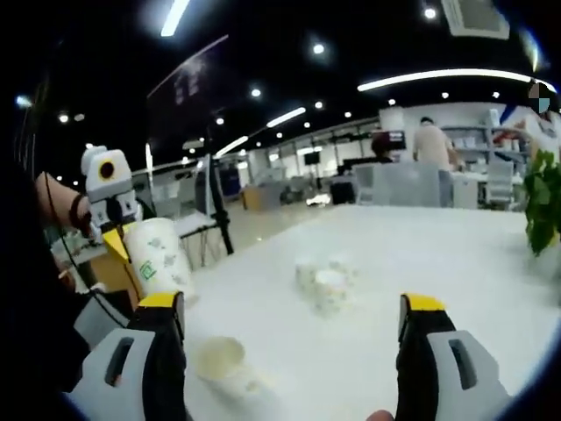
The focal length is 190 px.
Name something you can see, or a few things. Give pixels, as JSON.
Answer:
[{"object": "desk", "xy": [456, 254]}]

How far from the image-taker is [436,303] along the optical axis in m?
0.07

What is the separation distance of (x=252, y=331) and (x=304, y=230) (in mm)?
603

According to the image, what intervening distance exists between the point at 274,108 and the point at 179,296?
194.33 inches

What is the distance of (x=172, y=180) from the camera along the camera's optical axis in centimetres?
522.0

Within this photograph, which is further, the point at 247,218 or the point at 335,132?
the point at 335,132

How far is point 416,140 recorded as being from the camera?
1790 mm

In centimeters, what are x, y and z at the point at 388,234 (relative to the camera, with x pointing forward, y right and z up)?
(62.8, 37.3, -8.1)

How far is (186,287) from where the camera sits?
0.14 meters

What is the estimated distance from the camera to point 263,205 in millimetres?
5317

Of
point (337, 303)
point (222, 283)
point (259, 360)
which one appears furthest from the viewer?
point (222, 283)

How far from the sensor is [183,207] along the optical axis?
5366mm

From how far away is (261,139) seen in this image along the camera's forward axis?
5623 millimetres

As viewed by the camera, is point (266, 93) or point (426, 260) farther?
point (266, 93)

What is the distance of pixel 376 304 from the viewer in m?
0.31

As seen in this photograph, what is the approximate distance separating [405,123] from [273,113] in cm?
358.8

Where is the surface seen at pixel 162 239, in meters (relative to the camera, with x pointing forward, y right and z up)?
(0.141, -0.117, -0.024)

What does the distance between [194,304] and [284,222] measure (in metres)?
3.62
